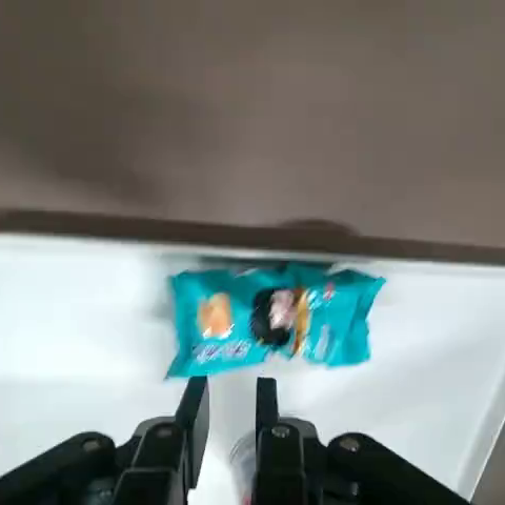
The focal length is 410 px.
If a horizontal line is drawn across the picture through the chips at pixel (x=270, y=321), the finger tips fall below it.
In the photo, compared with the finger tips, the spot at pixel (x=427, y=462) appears lower.
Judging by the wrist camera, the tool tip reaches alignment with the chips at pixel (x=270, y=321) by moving up.
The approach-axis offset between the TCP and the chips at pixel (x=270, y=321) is 2 in.
